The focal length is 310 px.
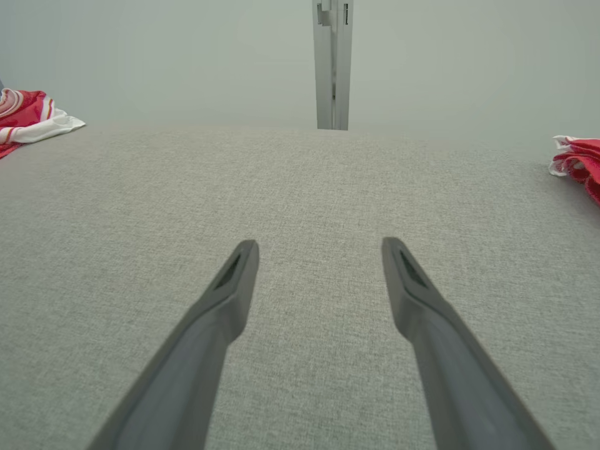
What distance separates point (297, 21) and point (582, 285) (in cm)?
65.8

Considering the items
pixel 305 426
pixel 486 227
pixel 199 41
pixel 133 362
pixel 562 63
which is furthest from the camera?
pixel 199 41

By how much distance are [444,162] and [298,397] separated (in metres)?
0.279

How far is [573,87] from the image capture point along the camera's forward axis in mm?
562

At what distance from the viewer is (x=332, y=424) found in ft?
0.484

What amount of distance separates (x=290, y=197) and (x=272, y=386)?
162 mm

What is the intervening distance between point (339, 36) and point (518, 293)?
611 mm

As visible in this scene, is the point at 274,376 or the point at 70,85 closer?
the point at 274,376

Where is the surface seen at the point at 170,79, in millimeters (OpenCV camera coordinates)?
(-325, -367, 773)

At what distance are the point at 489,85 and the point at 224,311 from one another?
725 millimetres

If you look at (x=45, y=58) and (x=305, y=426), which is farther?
(x=45, y=58)

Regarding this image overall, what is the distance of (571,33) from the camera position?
516mm

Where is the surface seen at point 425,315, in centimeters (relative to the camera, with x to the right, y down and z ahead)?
(3.0, 2.2, 7.3)

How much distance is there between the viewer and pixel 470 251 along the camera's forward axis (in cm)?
22.0

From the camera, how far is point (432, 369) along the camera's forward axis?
6.6cm

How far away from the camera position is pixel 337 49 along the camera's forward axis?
2.087ft

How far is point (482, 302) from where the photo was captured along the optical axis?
18.7cm

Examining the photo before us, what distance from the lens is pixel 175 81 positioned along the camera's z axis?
0.774 meters

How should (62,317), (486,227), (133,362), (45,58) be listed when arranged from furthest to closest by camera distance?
(45,58)
(486,227)
(62,317)
(133,362)

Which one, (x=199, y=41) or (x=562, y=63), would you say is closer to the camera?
(x=562, y=63)

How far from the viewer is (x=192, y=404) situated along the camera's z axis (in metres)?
0.063

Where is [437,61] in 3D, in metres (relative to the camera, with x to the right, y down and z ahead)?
(0.275, -0.328, 0.601)

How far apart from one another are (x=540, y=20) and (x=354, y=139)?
460 millimetres
